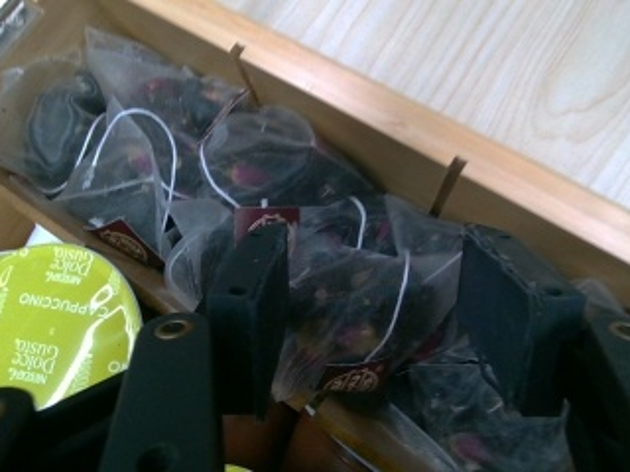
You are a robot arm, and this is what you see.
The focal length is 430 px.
- If you measured straight from the spot at pixel (524,126) to the spot at pixel (469,162) with a ruler, what would you get?
- Straight line: 0.100 m.
- Which one is more distant from the lens: the spot at pixel (469,162) or the spot at pixel (231,103)?
- The spot at pixel (231,103) is deeper.
- Where along the depth axis is the spot at pixel (524,126), counting from the camera?
- 0.184 m from the camera.
- What distance separates the spot at pixel (195,63) from the camera?
- 0.146 m.
- Camera distance of the spot at pixel (532,150)?
- The spot at pixel (532,150) sits about 0.181 m away.
